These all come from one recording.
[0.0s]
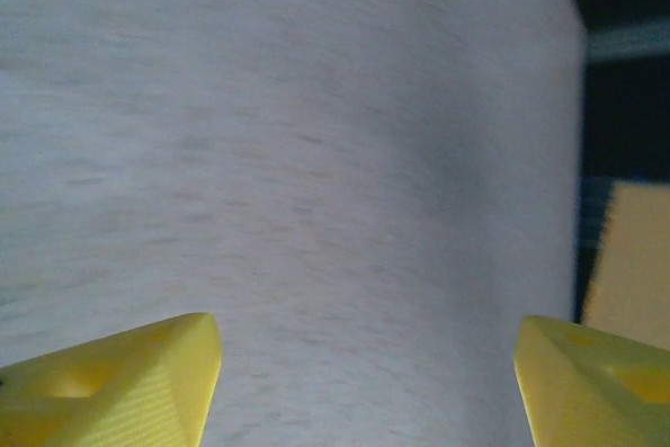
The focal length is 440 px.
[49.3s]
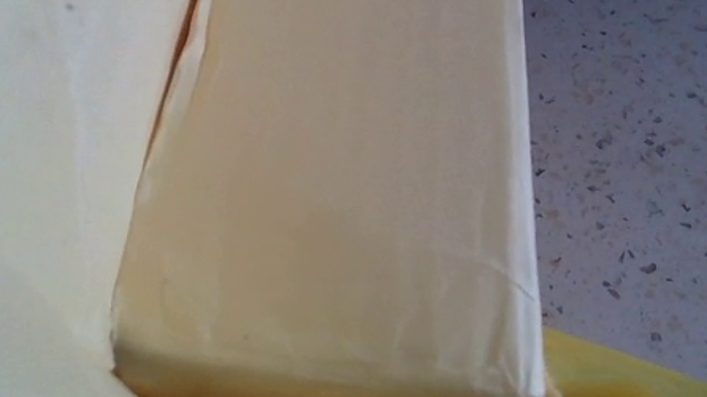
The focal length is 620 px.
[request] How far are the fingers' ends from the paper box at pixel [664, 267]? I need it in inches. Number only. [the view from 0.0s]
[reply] 9.1
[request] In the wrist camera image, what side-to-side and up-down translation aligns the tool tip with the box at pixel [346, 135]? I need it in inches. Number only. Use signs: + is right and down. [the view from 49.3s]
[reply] 0.1, -1.4
